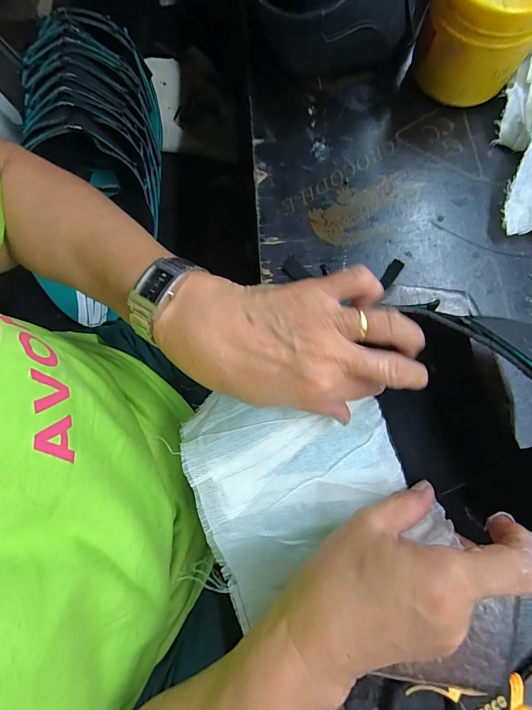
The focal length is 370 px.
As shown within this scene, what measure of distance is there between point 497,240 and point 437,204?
0.205 ft

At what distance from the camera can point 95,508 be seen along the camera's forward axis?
22.8 centimetres

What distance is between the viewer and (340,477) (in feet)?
0.886

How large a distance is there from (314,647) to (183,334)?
0.177 m

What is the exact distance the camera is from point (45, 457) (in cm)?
20.3

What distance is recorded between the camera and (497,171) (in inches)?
12.51

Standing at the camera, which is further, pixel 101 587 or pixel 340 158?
pixel 340 158

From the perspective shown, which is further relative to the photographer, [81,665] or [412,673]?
[412,673]

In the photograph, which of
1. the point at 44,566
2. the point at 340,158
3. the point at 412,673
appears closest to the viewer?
the point at 44,566

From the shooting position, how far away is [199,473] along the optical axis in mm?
275

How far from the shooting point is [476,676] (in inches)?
10.22

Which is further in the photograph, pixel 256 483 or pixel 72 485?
pixel 256 483

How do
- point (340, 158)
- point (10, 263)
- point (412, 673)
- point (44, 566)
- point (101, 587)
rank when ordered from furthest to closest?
point (340, 158) > point (10, 263) > point (412, 673) > point (101, 587) > point (44, 566)

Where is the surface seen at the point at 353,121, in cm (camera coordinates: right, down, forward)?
(8.5, -22.6, 33.0)

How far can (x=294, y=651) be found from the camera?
0.205 meters

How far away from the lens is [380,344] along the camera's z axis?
0.206 m

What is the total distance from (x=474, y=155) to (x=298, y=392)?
296 millimetres

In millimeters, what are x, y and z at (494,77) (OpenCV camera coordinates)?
(196, -237, 284)

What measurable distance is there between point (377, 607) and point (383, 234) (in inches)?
10.63

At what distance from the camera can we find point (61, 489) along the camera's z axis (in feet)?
0.688

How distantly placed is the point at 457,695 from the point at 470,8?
1.587 feet

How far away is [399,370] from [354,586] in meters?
0.114

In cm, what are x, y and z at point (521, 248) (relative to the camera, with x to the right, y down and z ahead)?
(22.7, -9.5, 30.7)
